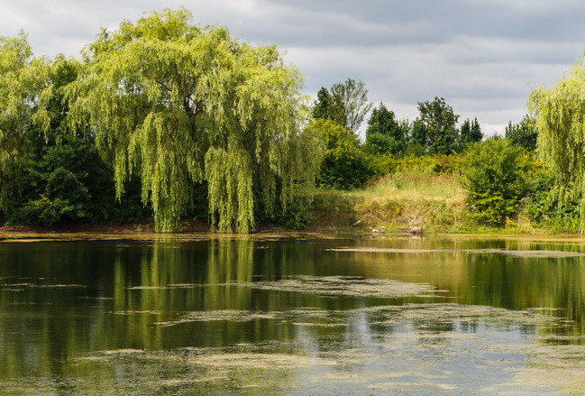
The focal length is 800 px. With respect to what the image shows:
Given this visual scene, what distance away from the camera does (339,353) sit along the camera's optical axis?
9.27 m

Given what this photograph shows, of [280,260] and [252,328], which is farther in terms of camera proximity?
[280,260]

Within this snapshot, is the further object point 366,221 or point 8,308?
point 366,221

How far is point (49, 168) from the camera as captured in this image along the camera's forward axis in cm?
4191

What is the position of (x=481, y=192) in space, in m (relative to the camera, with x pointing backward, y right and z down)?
(-44.63, 10.62, -0.31)

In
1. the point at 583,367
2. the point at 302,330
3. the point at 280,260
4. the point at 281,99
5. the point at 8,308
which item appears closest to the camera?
the point at 583,367

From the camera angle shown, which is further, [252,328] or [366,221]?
[366,221]

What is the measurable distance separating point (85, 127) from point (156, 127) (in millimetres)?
6476

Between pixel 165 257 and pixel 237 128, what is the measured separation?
53.2 feet

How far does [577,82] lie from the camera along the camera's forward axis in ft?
129

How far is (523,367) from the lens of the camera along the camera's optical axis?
837cm

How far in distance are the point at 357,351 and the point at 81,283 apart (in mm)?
9155

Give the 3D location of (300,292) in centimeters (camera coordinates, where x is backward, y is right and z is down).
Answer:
(-1555, 16, 184)

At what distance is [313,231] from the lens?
141 feet

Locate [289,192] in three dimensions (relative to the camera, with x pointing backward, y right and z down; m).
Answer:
(-41.06, -0.13, -0.27)

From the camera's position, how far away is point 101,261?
23.2 m

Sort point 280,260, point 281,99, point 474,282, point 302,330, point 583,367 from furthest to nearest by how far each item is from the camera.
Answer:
point 281,99 → point 280,260 → point 474,282 → point 302,330 → point 583,367

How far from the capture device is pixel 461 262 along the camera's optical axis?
23175mm

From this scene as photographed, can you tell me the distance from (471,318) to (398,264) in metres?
10.4

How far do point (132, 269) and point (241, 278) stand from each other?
3615mm

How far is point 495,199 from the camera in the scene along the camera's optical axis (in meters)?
44.1

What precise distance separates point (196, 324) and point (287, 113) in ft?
94.9

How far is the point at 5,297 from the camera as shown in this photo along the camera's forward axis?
48.0 feet
